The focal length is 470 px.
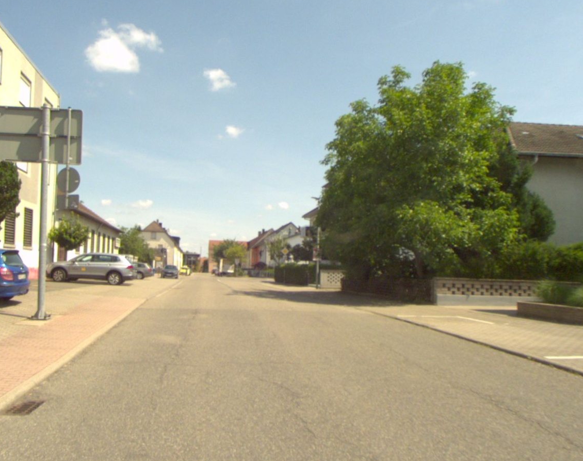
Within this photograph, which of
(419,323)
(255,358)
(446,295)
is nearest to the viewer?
(255,358)

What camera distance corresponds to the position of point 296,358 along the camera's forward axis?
7.89 m

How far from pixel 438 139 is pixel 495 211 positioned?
13.4 ft

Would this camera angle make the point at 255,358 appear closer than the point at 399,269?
Yes

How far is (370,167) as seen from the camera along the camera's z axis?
2226cm

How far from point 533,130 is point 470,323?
17.2 m

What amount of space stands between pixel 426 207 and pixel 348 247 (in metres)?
4.37

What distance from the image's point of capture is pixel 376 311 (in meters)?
16.9

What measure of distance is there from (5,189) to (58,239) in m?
14.9

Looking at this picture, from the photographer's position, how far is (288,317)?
1327cm

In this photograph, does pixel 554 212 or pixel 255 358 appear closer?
pixel 255 358

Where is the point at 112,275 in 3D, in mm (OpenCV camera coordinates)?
(-9382, 2322, 23026)

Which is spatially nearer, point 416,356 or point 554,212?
point 416,356

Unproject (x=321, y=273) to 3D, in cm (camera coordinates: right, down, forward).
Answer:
(184, 319, 3402)

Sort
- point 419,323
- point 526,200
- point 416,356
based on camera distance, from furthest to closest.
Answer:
point 526,200, point 419,323, point 416,356

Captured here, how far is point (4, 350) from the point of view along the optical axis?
707 centimetres

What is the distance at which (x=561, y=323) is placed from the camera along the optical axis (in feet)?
40.9

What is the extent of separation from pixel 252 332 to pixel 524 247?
12824 mm

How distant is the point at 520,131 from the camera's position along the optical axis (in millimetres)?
26146

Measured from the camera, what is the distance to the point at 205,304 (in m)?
15.5

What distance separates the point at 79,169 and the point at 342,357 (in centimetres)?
695

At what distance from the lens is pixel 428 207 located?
727 inches

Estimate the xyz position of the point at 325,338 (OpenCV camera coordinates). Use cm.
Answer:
(64, 233, 1011)
